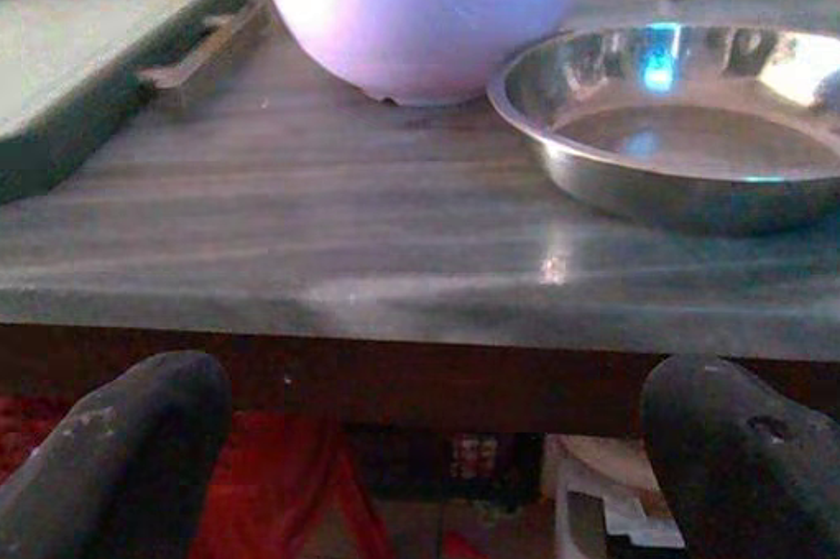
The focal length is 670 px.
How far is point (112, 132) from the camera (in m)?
0.294
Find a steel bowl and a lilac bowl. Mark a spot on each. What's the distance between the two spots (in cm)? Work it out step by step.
Steel bowl: at (735, 130), depth ≈ 25.2 cm
Lilac bowl: at (416, 32), depth ≈ 25.1 cm
Difference in the image plane ≈ 12.7 cm
Depth difference = 25.2 - 25.1 = 0.1 cm
Distance = √(difference in the image plane² + depth difference²) = √(12.7² + 0.1²) = 12.7 cm
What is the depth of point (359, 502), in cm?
77.5
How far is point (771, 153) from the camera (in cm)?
24.0
